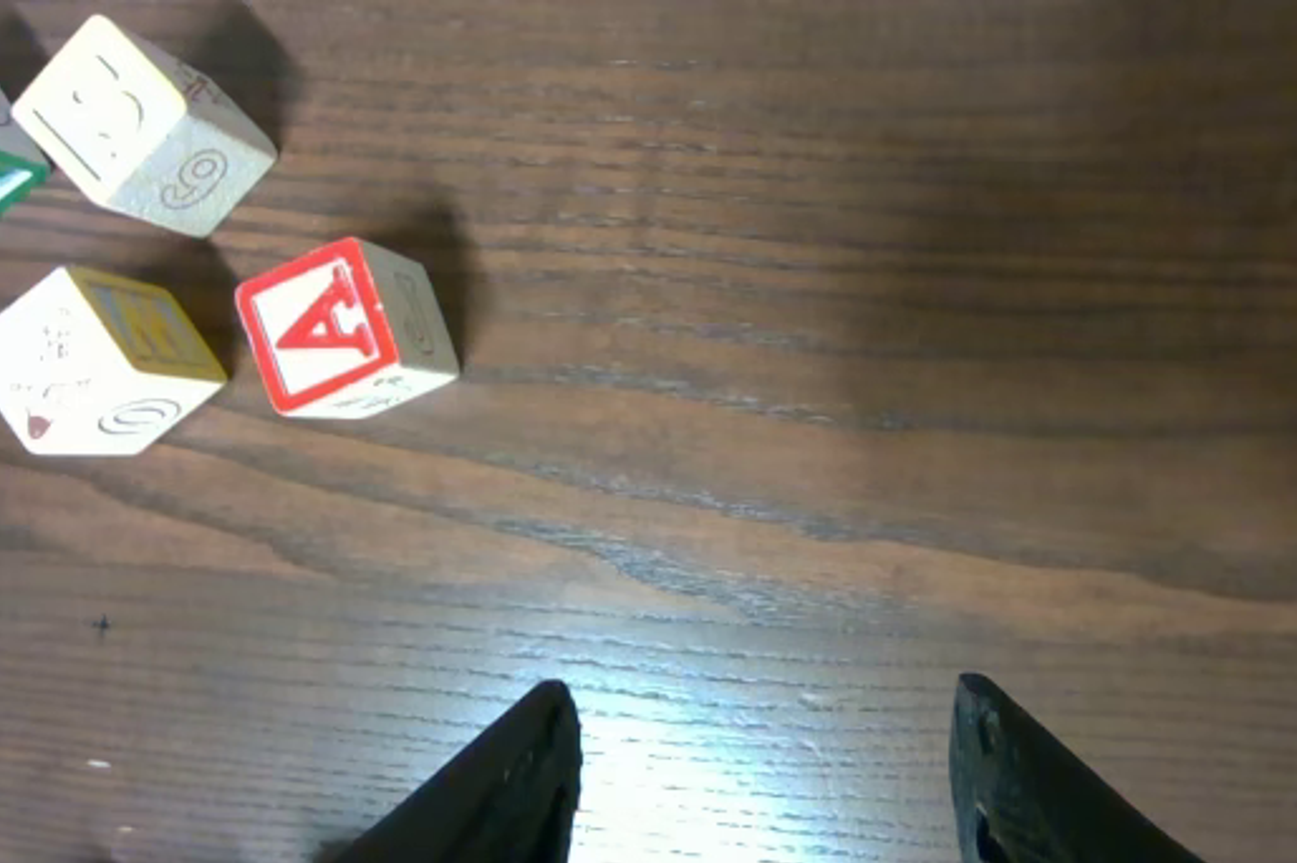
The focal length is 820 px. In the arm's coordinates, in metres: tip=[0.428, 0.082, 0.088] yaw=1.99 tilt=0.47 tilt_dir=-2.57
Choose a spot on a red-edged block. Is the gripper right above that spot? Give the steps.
Red-edged block: at (339, 311)
Where the gripper would land: (782, 615)
Error right in the picture ≈ -0.090 m
Error up in the picture ≈ 0.066 m
Picture right, in the arm's axes = (cos(yaw), sin(yaw)) = (cos(1.99), sin(1.99)) = (-0.407, 0.913)
Picture up, in the arm's axes = (-sin(yaw), cos(yaw)) = (-0.913, -0.407)
Move = error right × picture right + error up × picture up = -0.090 × (-0.407, 0.913) + 0.066 × (-0.913, -0.407) = (-0.024, -0.109) m
New position = tip + move = (0.428, 0.082) + (-0.024, -0.109) = (0.404, -0.027) m
Distance to move = √((-0.024)² + (-0.109)²) = 0.112 m
Lined up (within 0.02 m)? 0.112 ≥ 0.02, so no
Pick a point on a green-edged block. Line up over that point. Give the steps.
Green-edged block: at (13, 175)
Where the gripper would land: (782, 615)
Error right in the picture ≈ -0.189 m
Error up in the picture ≈ 0.106 m
Picture right, in the arm's axes = (cos(yaw), sin(yaw)) = (cos(1.99), sin(1.99)) = (-0.407, 0.913)
Picture up, in the arm's axes = (-sin(yaw), cos(yaw)) = (-0.913, -0.407)
Move = error right × picture right + error up × picture up = -0.189 × (-0.407, 0.913) + 0.106 × (-0.913, -0.407) = (-0.020, -0.216) m
New position = tip + move = (0.428, 0.082) + (-0.020, -0.216) = (0.408, -0.134) m
Distance to move = √((-0.020)² + (-0.216)²) = 0.217 m
Lined up to begin with (within 0.02 m)? 0.217 ≥ 0.02, so no
